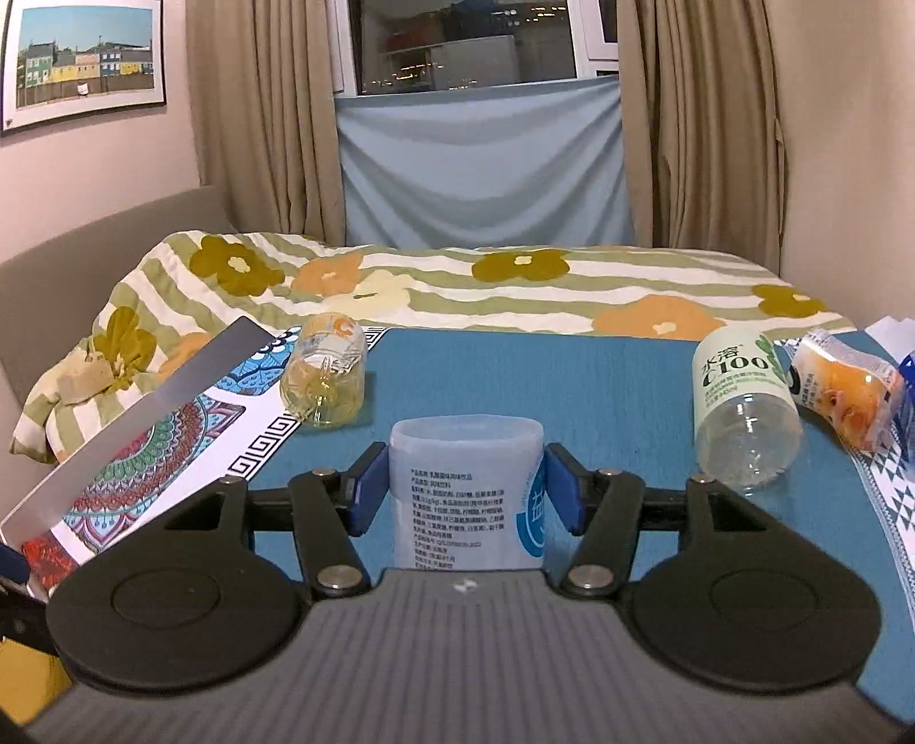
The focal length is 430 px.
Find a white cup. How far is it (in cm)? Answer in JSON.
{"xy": [466, 487], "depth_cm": 11.5}
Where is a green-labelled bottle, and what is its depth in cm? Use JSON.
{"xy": [744, 400], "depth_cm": 17.3}
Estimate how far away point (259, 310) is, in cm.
104.2
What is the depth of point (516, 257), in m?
1.143
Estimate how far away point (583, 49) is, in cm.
118.6
